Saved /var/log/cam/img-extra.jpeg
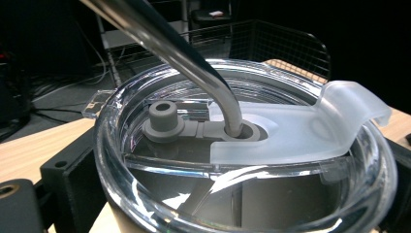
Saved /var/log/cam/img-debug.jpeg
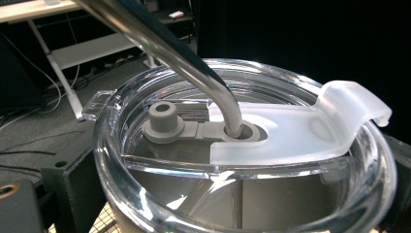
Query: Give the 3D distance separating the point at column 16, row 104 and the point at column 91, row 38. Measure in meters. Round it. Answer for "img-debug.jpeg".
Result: 0.7 m
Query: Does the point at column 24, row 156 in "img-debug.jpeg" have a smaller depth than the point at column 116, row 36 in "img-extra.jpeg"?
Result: Yes
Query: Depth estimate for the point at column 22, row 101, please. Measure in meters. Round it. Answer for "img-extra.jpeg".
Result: 1.4 m
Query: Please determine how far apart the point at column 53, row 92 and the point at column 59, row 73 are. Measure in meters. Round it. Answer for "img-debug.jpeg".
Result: 0.3 m
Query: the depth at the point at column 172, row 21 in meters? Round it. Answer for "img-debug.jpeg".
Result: 1.8 m
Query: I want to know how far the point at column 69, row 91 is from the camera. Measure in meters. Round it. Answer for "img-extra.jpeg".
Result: 1.8 m
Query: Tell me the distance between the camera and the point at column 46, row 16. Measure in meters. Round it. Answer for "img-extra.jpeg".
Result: 1.5 m
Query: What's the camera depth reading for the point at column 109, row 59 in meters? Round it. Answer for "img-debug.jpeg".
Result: 2.1 m
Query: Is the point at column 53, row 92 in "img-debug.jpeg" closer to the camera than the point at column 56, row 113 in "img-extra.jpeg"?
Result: No
